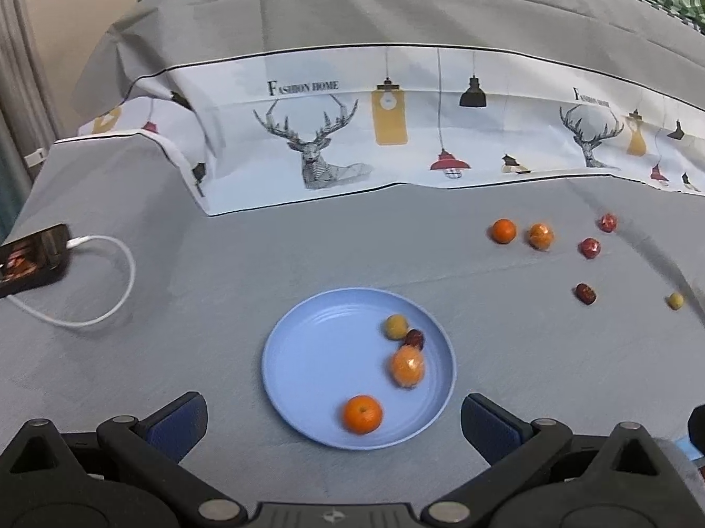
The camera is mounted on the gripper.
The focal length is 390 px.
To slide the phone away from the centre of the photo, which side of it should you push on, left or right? right
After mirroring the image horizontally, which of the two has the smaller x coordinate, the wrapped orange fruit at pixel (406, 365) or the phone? the wrapped orange fruit
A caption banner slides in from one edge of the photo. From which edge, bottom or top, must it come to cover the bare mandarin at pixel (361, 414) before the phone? bottom
